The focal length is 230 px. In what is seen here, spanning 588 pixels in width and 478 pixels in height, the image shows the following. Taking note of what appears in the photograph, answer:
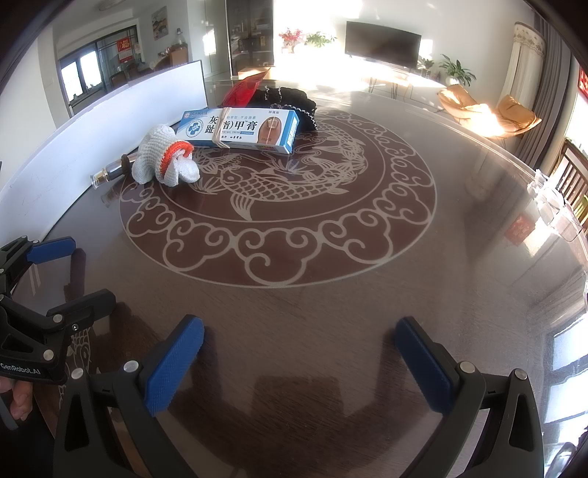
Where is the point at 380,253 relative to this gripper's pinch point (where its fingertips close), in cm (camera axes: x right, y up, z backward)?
(5.3, 3.6, -1.2)

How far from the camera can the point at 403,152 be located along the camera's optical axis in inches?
8.98

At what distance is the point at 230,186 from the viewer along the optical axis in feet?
0.595

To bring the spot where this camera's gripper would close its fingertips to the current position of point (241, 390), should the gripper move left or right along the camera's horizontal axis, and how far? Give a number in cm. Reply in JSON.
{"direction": "left", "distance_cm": 2.8}

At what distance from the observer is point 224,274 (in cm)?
13.1

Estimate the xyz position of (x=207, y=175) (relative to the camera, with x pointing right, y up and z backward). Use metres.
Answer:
(-0.085, 0.072, -0.193)

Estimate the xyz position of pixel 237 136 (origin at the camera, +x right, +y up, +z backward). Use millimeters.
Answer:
(-59, 113, -197)

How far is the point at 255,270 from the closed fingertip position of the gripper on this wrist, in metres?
0.036

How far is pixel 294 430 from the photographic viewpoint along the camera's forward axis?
0.081 meters

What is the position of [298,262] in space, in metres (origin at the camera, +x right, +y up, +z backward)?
(0.000, -0.006, -0.137)

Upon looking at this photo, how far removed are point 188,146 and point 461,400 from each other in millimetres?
237

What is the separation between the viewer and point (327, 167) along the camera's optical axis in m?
0.199

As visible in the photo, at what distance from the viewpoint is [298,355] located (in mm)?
104

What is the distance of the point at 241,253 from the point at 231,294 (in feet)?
0.096

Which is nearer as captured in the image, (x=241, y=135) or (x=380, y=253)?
(x=380, y=253)

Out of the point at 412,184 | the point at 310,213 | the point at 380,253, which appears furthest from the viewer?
the point at 412,184

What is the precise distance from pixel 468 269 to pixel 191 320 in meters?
0.183

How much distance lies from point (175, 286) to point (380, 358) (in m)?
0.126

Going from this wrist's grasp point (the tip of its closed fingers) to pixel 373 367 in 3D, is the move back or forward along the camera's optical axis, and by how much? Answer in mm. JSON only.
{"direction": "back", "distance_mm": 30}

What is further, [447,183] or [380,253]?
[447,183]

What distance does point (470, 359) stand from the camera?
95 millimetres

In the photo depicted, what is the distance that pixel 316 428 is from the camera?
0.267ft

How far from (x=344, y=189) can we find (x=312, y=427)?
169 mm

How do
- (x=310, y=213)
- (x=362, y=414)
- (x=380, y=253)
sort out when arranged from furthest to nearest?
1. (x=310, y=213)
2. (x=380, y=253)
3. (x=362, y=414)

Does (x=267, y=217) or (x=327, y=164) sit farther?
(x=327, y=164)

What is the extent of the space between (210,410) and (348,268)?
4.39 inches

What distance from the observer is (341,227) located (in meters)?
0.155
